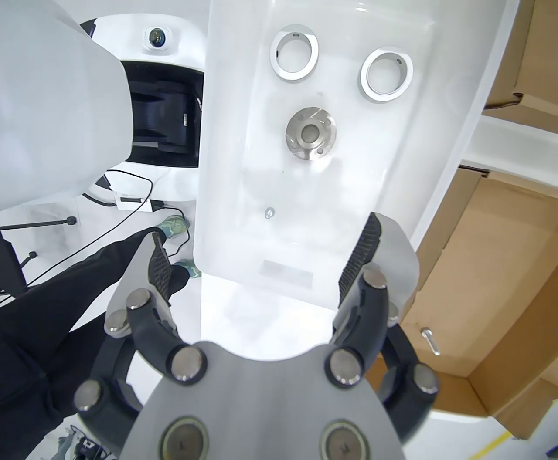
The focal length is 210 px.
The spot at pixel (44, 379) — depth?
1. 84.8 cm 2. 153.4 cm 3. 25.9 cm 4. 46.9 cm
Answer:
4
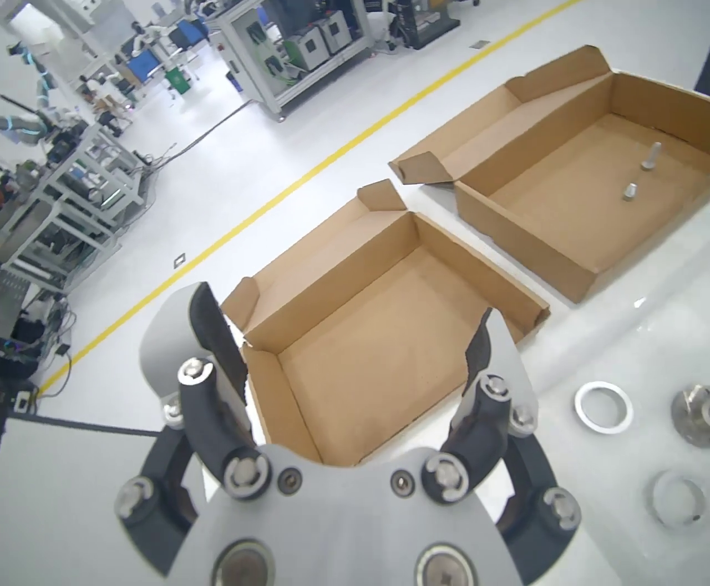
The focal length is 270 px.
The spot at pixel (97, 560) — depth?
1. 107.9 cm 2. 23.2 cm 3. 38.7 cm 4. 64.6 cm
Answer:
3
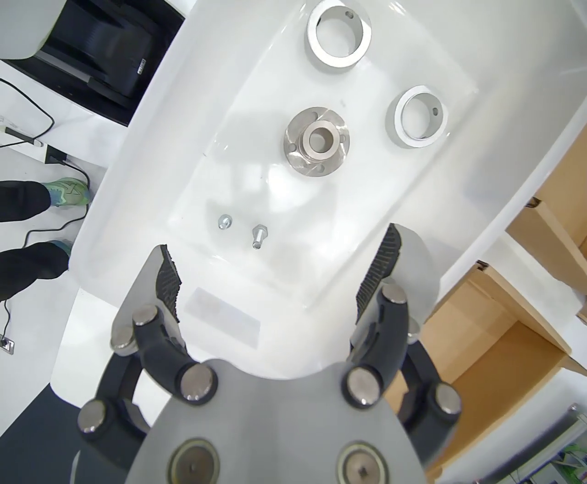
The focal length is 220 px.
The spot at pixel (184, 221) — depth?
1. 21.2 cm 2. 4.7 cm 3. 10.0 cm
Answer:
1
